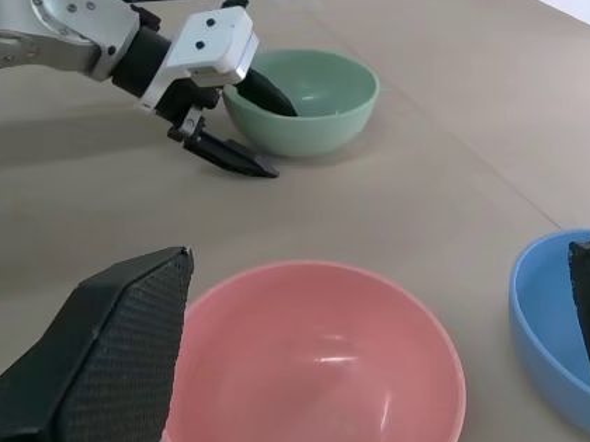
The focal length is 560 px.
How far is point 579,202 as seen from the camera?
1.390 feet

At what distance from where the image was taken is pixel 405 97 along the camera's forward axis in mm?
545

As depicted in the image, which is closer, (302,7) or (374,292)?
(374,292)

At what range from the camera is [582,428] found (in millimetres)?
269

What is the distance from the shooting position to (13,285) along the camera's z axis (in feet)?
1.107

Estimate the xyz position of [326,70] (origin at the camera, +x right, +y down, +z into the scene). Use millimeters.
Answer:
(29, -137, 502)

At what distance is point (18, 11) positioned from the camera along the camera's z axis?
33.2 centimetres

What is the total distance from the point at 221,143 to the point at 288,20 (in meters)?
0.330

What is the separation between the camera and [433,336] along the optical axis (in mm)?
274

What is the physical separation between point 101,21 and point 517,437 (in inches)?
13.48

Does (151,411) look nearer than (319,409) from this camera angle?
Yes

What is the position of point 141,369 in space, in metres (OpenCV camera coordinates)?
(-0.021, 0.021, 0.080)

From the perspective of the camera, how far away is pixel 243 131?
45.0 centimetres

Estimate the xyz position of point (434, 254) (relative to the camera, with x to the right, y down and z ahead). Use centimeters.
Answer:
(9.4, 2.3, 37.0)

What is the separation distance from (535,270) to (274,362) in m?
0.155

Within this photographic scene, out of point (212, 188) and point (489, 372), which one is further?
point (212, 188)

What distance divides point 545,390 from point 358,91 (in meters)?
0.297

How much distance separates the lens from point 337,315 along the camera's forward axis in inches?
12.18

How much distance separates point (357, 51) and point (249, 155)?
26.9cm

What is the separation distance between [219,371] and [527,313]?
0.171 meters

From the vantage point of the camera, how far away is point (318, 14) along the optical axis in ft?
2.293

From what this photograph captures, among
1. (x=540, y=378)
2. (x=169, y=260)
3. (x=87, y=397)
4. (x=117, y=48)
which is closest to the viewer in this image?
(x=87, y=397)

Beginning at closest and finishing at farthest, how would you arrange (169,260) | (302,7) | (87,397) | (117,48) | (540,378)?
(87,397) < (169,260) < (540,378) < (117,48) < (302,7)
